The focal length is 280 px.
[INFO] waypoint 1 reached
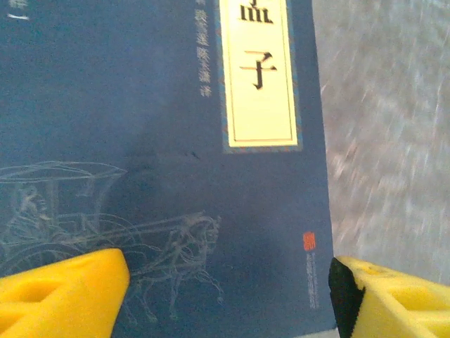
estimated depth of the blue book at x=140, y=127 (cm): 10
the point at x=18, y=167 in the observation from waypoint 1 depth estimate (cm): 9
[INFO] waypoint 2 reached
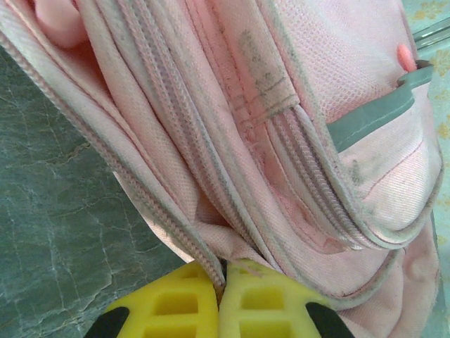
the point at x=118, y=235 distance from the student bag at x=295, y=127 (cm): 10
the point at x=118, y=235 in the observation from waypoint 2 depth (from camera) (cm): 14
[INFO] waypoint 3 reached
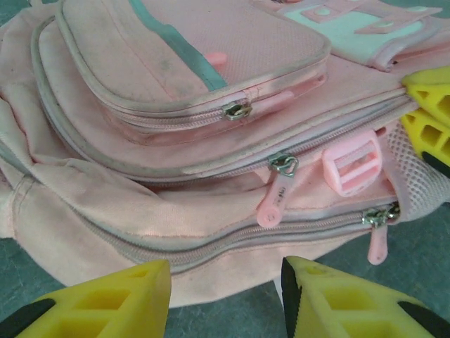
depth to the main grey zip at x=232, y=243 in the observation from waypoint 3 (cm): 16
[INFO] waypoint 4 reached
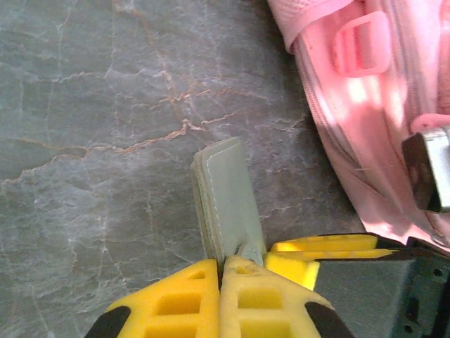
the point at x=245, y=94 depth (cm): 18
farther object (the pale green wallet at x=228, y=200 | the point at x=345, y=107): point at x=345, y=107
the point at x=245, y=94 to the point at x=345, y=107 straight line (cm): 7
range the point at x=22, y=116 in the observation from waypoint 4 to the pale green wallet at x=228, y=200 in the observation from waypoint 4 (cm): 9
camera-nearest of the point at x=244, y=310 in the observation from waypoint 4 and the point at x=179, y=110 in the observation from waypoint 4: point at x=244, y=310 in the observation from waypoint 4
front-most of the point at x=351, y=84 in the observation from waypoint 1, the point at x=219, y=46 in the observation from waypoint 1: point at x=219, y=46 in the observation from waypoint 1
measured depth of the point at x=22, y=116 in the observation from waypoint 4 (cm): 11
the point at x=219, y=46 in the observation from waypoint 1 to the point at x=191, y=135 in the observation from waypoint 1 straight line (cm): 4
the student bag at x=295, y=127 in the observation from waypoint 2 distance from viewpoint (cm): 9
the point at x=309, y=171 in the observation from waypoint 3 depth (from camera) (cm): 16
